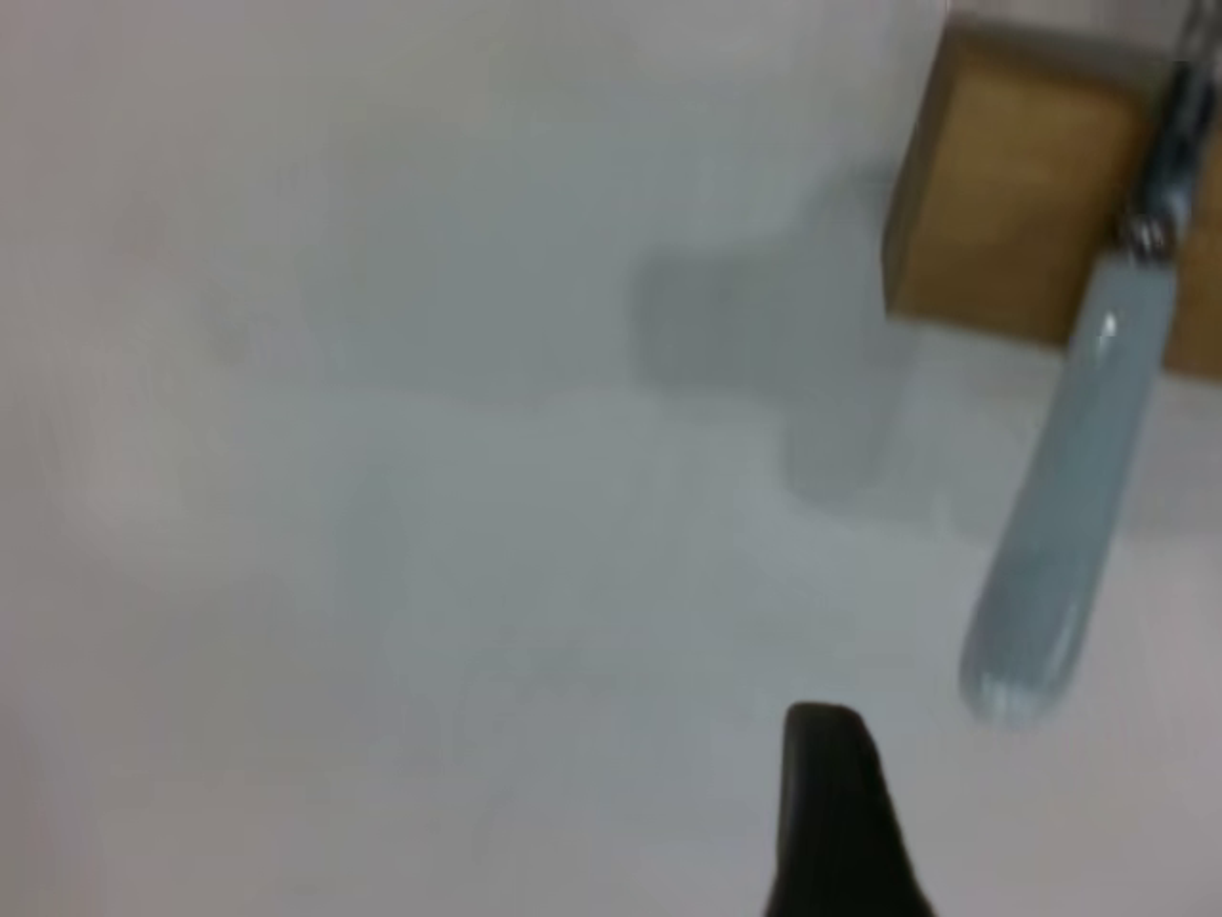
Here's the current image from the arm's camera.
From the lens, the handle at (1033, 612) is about 14 centimetres away.
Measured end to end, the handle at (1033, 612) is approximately 6 centimetres.
